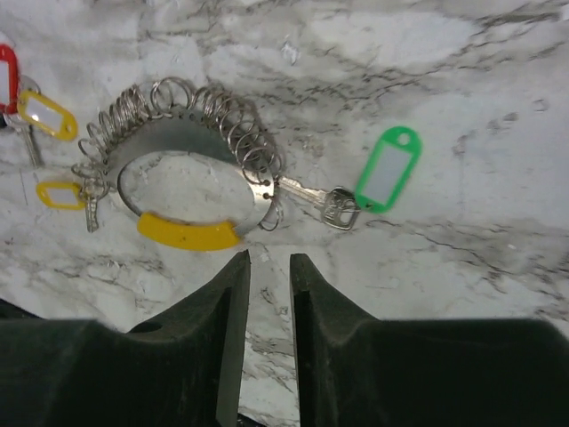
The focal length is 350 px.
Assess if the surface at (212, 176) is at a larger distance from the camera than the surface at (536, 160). Yes.
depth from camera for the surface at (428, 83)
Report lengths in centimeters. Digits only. 16.7
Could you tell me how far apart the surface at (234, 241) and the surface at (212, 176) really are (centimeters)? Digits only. 4.4
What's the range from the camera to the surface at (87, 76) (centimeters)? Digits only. 23.3
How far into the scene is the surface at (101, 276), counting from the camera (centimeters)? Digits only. 29.3
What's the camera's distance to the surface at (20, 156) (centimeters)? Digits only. 28.0
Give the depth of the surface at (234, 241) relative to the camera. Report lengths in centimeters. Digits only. 22.7
